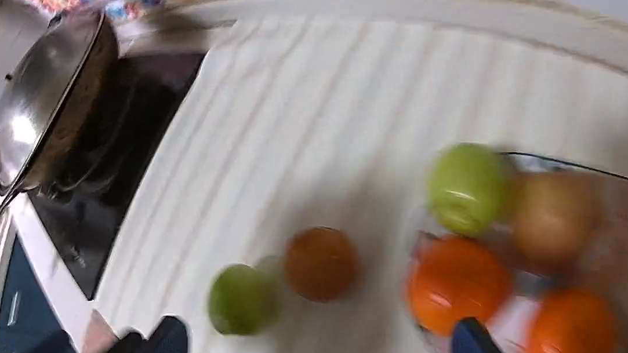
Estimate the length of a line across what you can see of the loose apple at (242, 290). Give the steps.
Actual span ≈ 5.9 cm
Endpoints: (242, 264), (242, 336)
Apparent span = 336 - 264 = 72 px
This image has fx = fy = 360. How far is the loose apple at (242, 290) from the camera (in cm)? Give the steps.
Distance from the camera = focal length × actual span / apparent span = 360 × 5.9 / 72 = 29.5 cm
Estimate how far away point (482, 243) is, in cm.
20.1
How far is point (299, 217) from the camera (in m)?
0.320
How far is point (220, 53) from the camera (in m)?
0.448
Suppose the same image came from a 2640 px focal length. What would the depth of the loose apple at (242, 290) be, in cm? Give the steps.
Distance from the camera = focal length × actual span / apparent span = 2640 × 5.9 / 72 = 216.3 cm
